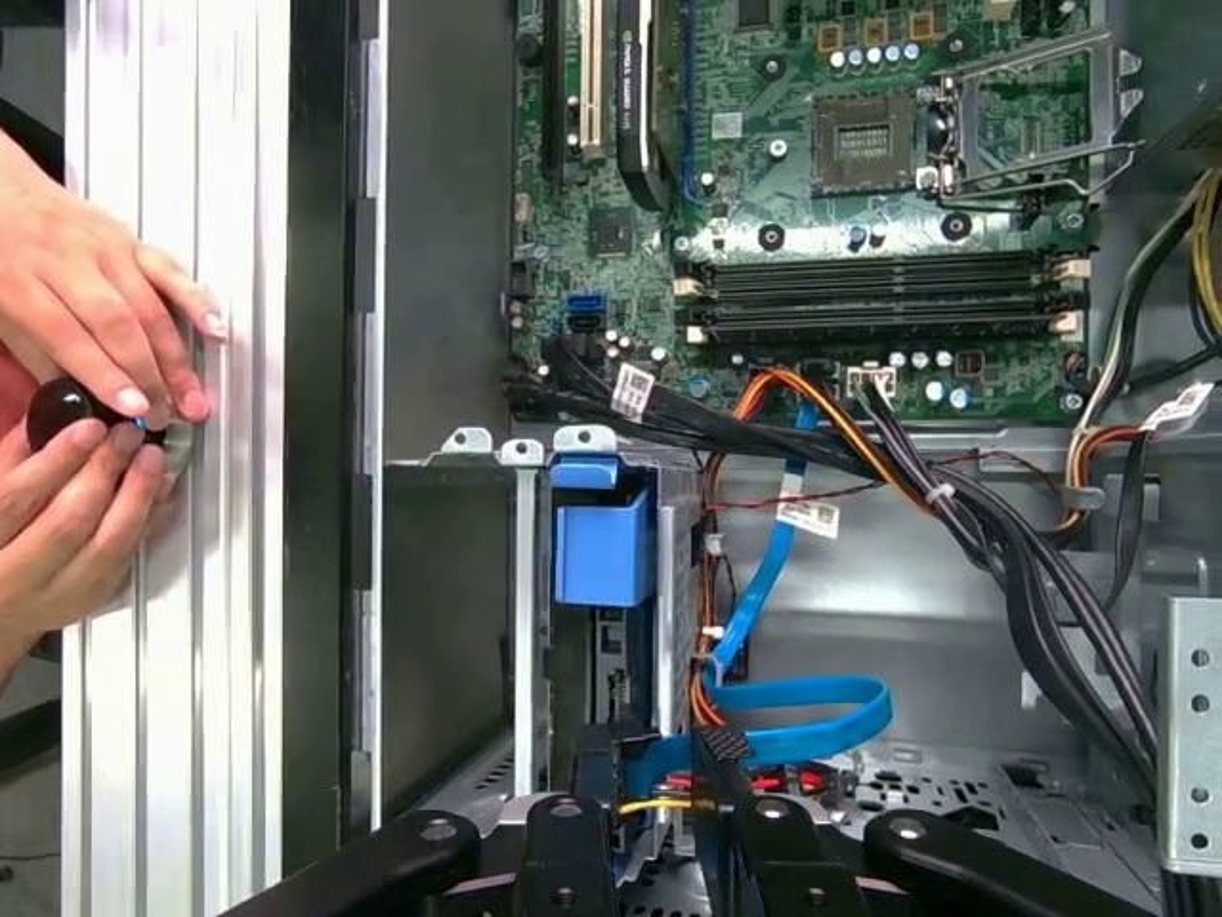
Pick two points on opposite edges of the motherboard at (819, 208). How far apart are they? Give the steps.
Actual size ≈ 24.5 cm
Edge pixels: (514, 204), (1090, 212)
Apparent size = sqrt((1090 - 514)^2 + (212 - 204)^2) = 576 px
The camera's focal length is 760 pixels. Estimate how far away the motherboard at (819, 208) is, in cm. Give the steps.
Depth = focal length * actual size / apparent size = 760 * 24.5 / 576 = 32.3 cm
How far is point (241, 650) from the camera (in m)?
0.418
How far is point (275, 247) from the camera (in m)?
0.416
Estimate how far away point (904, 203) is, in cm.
31.8
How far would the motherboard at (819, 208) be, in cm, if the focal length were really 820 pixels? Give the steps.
Depth = focal length * actual size / apparent size = 820 * 24.5 / 576 = 34.9 cm
